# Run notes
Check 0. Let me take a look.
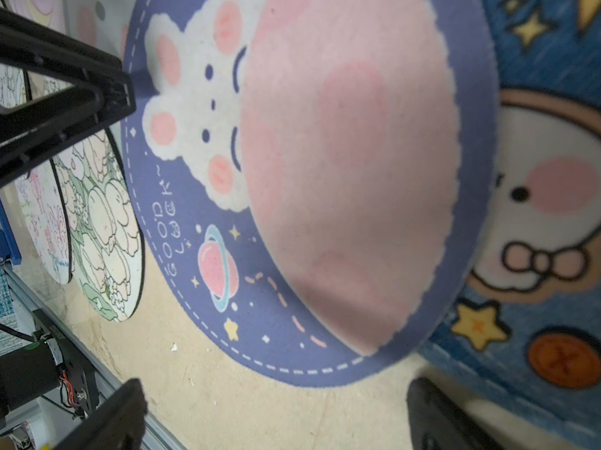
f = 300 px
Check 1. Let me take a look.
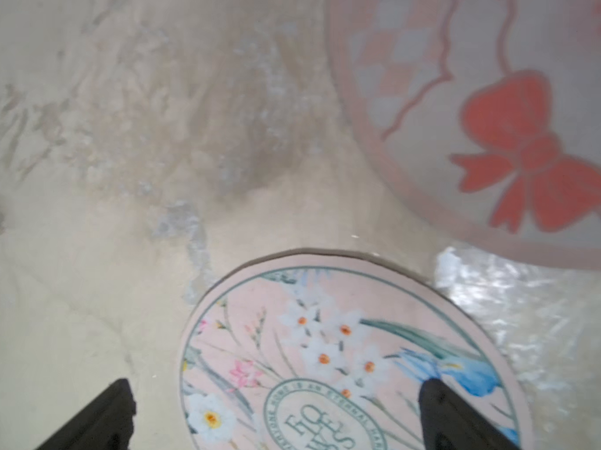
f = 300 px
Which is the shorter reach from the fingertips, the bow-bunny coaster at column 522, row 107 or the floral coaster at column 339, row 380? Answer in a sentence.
The jaws are nearer to one of the bow-bunny coaster at column 522, row 107 and the floral coaster at column 339, row 380, namely the floral coaster.
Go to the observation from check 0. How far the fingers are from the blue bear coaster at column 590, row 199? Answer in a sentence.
Measured at the fingertips, my distance to the blue bear coaster at column 590, row 199 is 93 millimeters.
